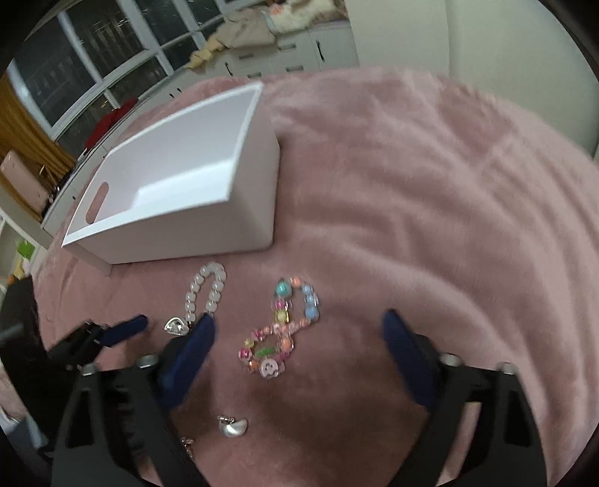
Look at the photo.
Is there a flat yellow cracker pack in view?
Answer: No.
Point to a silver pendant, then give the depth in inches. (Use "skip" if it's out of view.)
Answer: (234,425), 5 inches
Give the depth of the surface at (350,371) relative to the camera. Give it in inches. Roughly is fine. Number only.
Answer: 5
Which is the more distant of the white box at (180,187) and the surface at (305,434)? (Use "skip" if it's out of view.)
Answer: white box at (180,187)
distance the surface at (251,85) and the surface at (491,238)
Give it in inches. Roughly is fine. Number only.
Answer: 11
